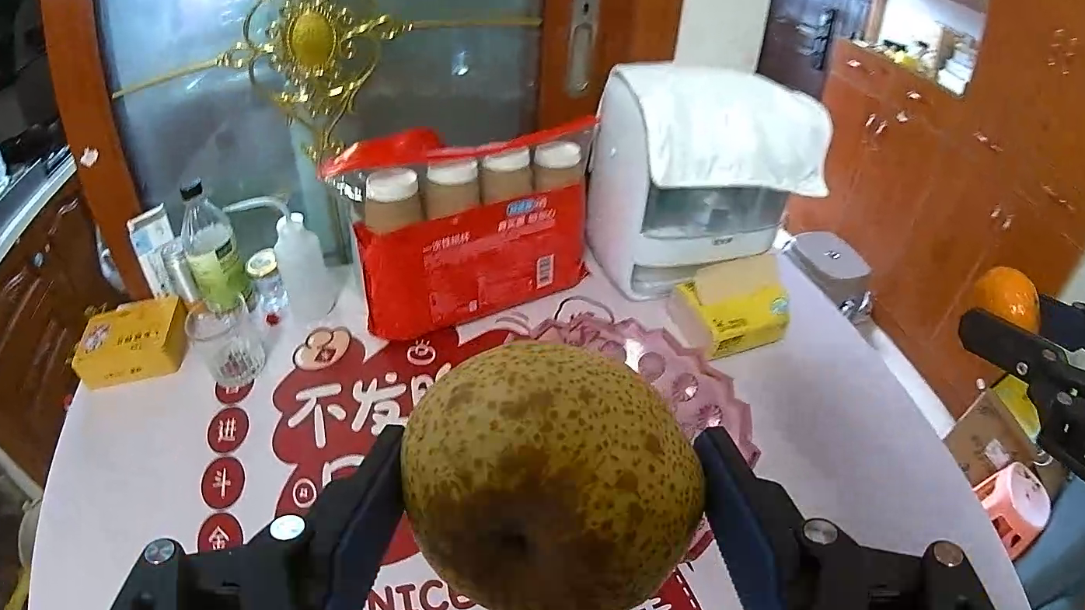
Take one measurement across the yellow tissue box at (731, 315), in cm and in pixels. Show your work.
Real size ≈ 10.8 cm
Edge pixels: (716, 264), (741, 350)
Apparent size = √((741 − 716)² + (350 − 264)²) = 90 px
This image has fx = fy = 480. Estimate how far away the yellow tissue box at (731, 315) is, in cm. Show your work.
Distance from the camera = focal length × real size / apparent size = 480 × 10.8 / 90 = 57.6 cm
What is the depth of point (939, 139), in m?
1.259
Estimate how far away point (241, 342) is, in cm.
47.5
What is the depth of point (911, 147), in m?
1.398
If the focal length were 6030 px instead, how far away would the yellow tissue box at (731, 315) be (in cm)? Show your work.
Distance from the camera = focal length × real size / apparent size = 6030 × 10.8 / 90 = 723.6 cm
